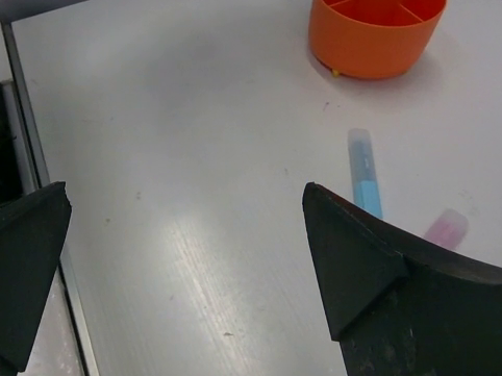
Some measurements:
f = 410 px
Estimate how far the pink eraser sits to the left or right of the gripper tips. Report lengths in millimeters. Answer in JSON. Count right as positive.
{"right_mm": 239}

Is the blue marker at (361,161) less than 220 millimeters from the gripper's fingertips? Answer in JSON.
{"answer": false}

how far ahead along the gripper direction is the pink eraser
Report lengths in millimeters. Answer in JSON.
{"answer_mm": 104}

